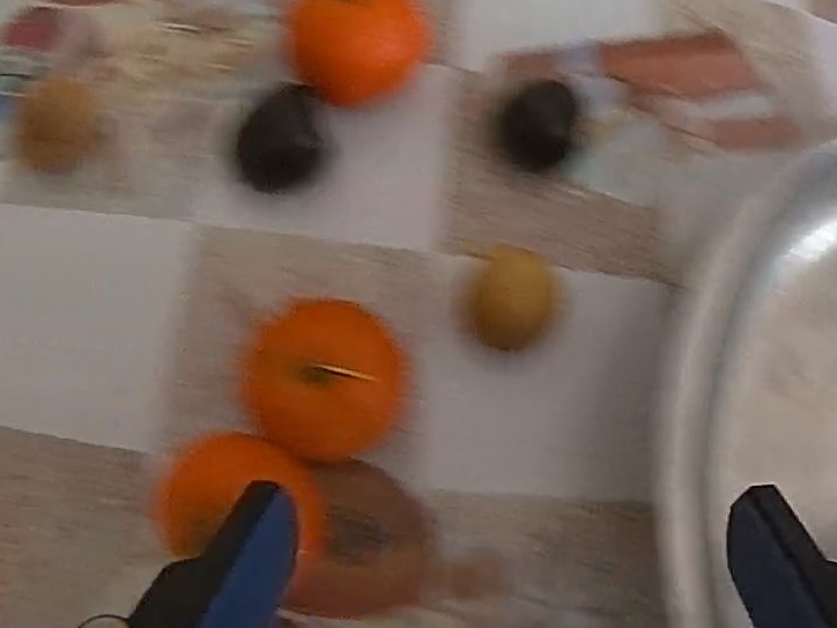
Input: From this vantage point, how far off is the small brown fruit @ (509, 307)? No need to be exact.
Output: About 17cm
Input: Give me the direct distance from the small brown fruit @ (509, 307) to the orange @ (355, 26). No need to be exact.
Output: About 8cm
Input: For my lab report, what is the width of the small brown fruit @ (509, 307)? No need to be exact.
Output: About 2cm
